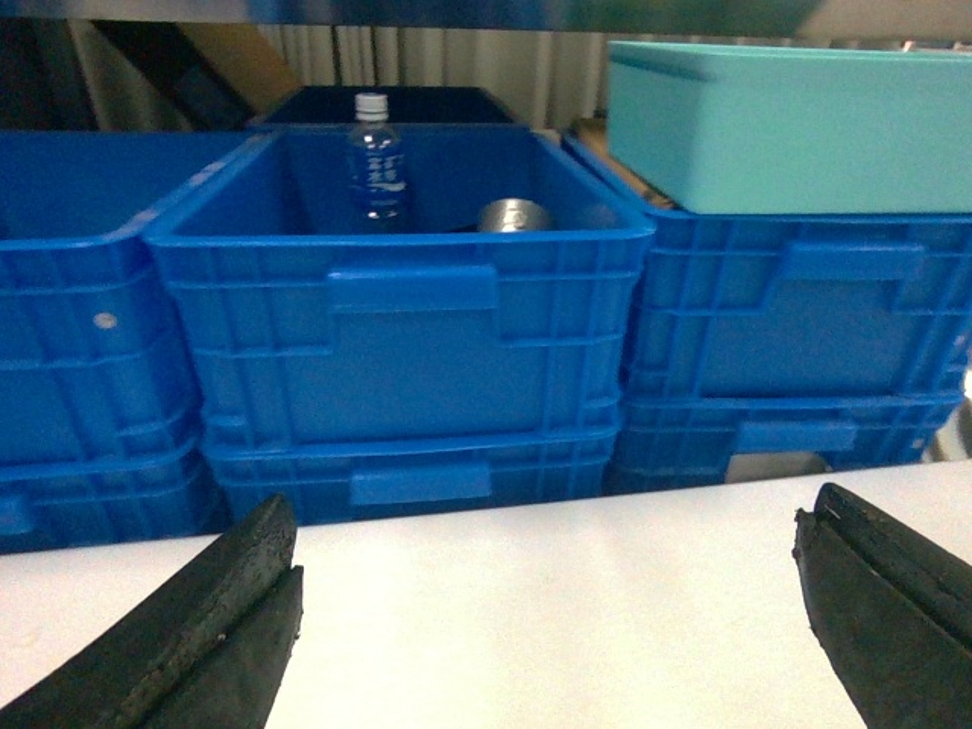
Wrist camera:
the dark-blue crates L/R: left
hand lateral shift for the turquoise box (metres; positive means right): 0.183
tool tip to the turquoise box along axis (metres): 0.351
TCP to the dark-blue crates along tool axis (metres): 0.288
